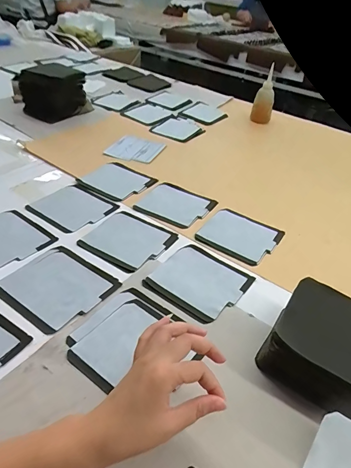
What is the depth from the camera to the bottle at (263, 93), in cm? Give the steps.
Opposite edges: (273, 62), (258, 123)
Physical size across the line of sight ~ 19.9 cm
Size in the image = sqrt((273 - 258)**2 + (123 - 62)**2) = 63 px
Focal length ~ 330 px
Depth = focal length * physical size / size in the image = 330 * 19.9 / 63 = 104.2 cm
